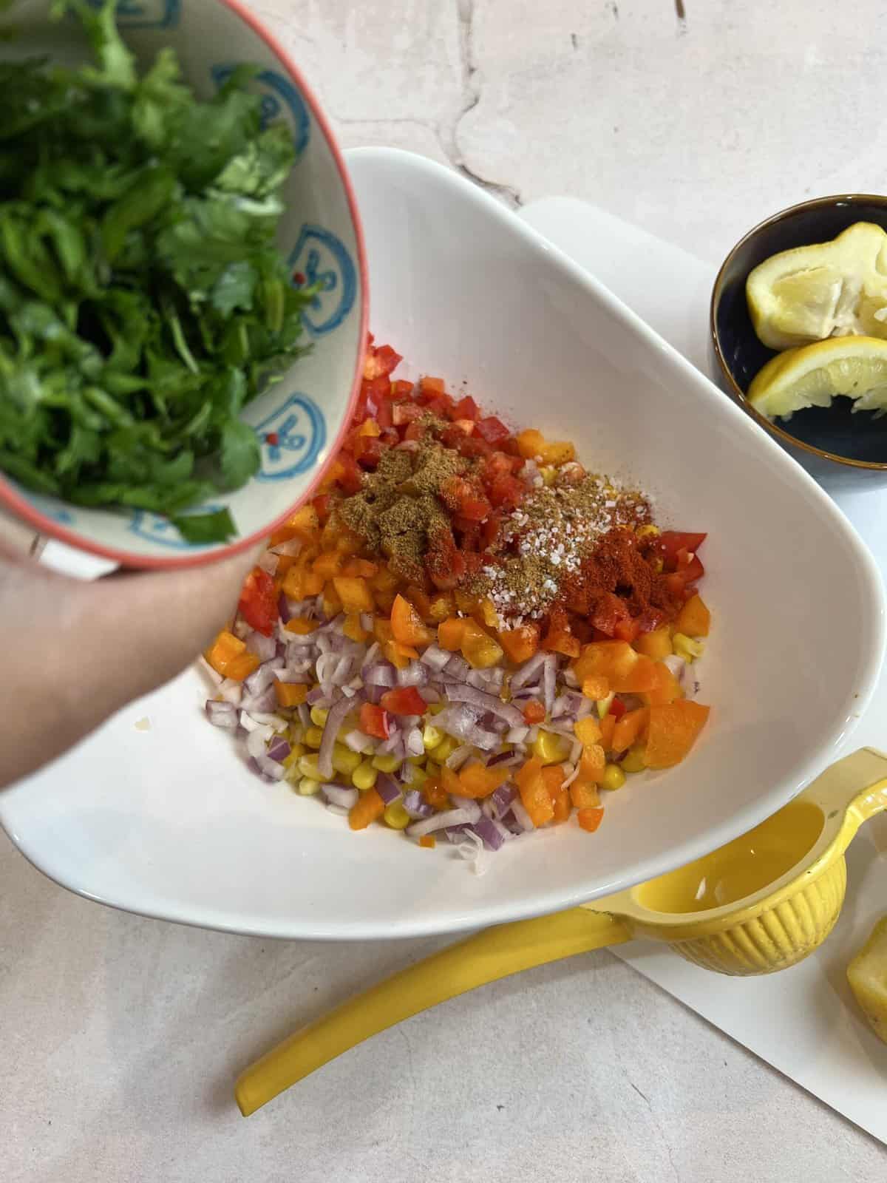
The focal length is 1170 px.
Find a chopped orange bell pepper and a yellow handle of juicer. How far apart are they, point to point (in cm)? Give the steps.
Chopped orange bell pepper: pixel (615, 666), depth ≈ 38.4 cm
Yellow handle of juicer: pixel (426, 993), depth ≈ 41.9 cm
Gap across the image ≈ 13.5 cm
Depth gap = 41.9 − 38.4 = 3.5 cm
Total distance = √(gap across the image² + depth gap²) = √(13.5² + 3.5²) = 13.9 cm
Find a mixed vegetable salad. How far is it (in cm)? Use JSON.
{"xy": [464, 628], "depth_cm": 38.9}
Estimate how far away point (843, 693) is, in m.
0.353
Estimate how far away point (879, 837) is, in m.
0.436
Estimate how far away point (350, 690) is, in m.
0.393
